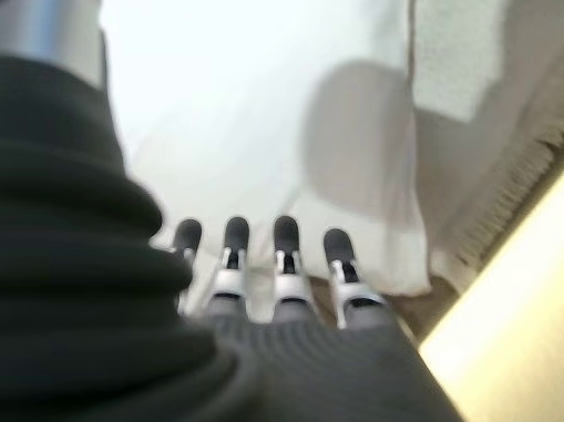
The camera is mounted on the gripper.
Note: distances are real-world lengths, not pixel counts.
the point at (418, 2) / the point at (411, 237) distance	24.4 centimetres
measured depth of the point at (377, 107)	33.2 centimetres
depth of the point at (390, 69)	33.1 centimetres
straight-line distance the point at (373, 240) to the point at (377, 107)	13.2 centimetres
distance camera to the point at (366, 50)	32.8 centimetres
